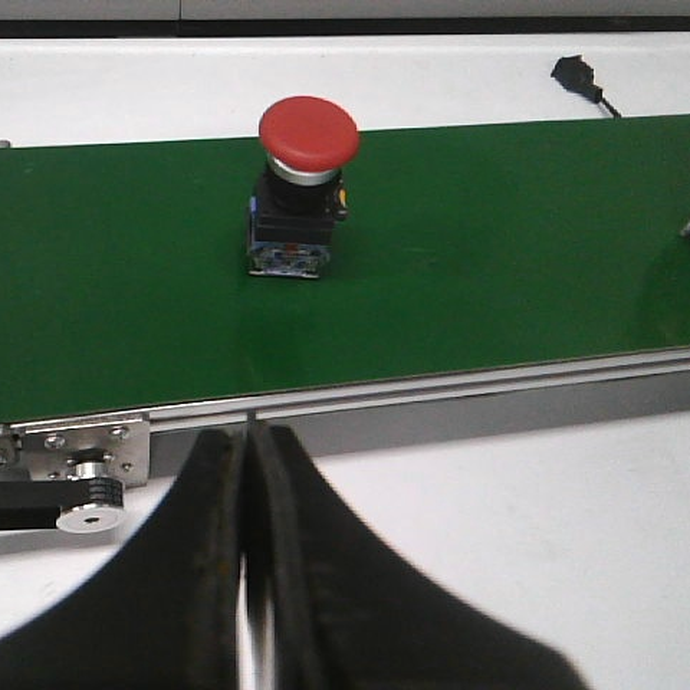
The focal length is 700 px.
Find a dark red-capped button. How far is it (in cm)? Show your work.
Position in the image: (308, 132)
Opposite edges: (259, 134), (357, 134)
Size in pixels = 357 - 259 = 98 px
Actual size ≈ 3.6 cm
Depth = focal length × actual size / size in pixels = 700 × 3.6 / 98 = 25.7 cm
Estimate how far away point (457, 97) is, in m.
0.514
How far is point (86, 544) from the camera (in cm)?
31.3
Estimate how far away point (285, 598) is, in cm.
7.4
